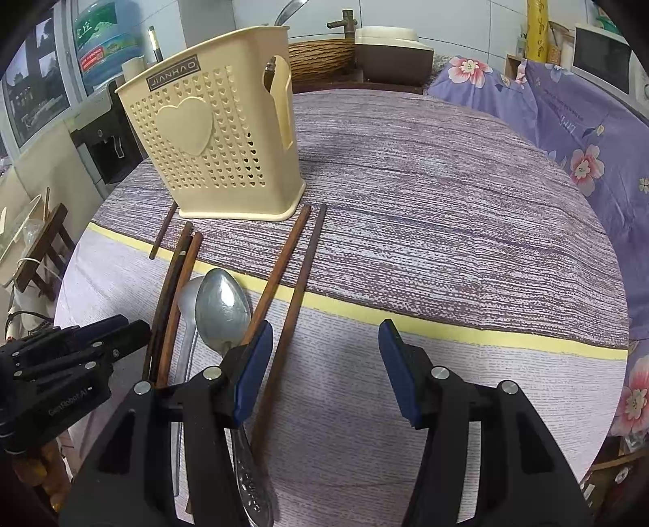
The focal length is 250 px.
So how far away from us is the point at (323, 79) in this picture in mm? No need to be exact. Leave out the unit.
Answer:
632
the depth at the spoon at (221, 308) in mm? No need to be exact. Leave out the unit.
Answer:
145
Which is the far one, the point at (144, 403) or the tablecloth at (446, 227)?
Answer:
tablecloth at (446, 227)
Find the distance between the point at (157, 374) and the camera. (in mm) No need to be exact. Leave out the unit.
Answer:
126
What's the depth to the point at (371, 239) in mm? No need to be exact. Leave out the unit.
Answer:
186
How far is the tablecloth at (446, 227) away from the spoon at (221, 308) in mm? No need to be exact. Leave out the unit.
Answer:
179
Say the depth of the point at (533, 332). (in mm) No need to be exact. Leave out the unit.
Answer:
118
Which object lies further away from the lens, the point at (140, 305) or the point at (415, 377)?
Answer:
point at (140, 305)
